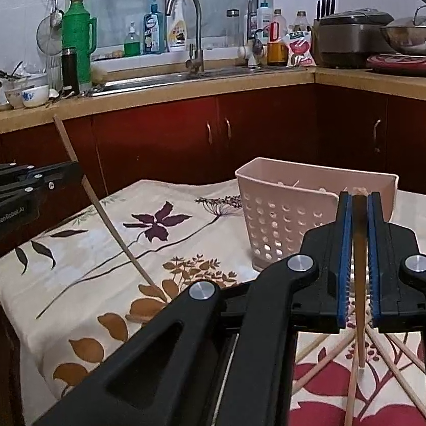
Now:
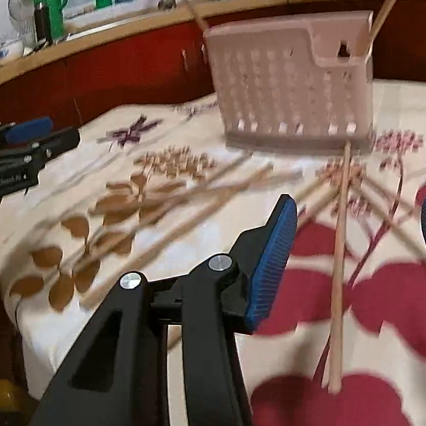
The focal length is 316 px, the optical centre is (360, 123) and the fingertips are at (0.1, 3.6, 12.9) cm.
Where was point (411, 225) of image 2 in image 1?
[411, 373]
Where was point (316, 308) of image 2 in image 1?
out of view
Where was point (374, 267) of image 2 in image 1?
[378, 406]
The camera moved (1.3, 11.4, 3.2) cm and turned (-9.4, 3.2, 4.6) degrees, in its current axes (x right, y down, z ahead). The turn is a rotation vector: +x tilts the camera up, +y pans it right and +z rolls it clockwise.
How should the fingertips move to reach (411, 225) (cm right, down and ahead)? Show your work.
Same point in image 1: (411, 373)
Lens distortion: too large to triangulate
Depth by eye ~ 23.9 cm
Right of the camera ~ 4.0 cm
Down from the camera ~ 8.0 cm
From the fingertips = (right, down, depth) - fingertips = (4.0, 8.0, 23.9) - (0.1, 3.6, 12.9) = (3.9, 4.4, 11.0) cm
Between the fingers? no
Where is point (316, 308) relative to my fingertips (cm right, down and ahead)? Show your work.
Same point in image 1: out of view, so can't triangulate
Depth by eye ~ 17.0 cm
Right of the camera ~ -2.7 cm
Down from the camera ~ 11.4 cm
From the fingertips = (right, down, depth) - fingertips = (-2.7, 11.4, 17.0) - (0.1, 3.6, 12.9) = (-2.8, 7.8, 4.1) cm
Between the fingers? no
